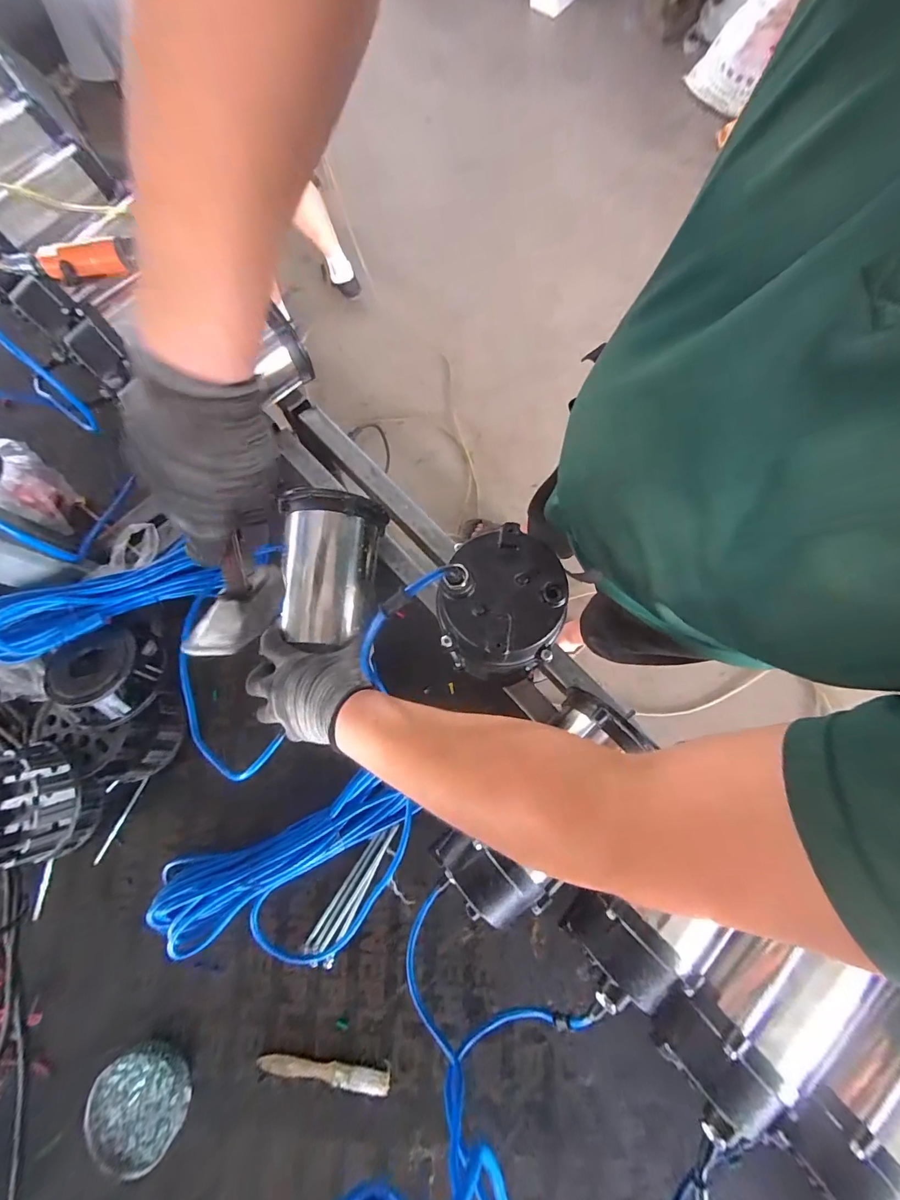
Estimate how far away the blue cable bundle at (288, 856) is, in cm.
53.5
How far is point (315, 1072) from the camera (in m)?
0.502
